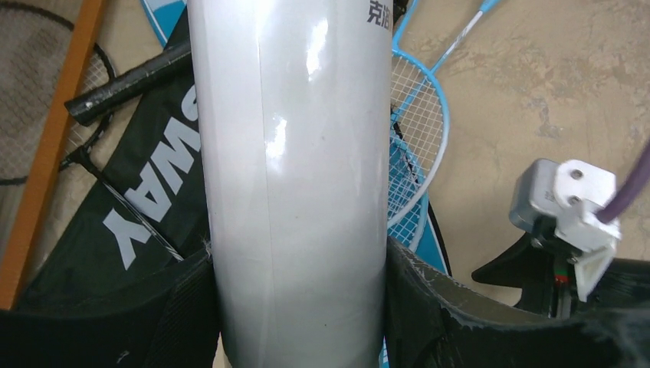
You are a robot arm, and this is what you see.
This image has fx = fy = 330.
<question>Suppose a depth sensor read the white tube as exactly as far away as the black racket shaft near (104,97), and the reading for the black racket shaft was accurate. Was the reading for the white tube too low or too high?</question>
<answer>too high</answer>
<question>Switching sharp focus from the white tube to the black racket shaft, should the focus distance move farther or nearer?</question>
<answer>farther</answer>
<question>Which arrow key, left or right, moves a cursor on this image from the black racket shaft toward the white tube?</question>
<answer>right</answer>
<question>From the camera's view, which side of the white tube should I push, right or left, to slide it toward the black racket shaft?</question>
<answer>right</answer>
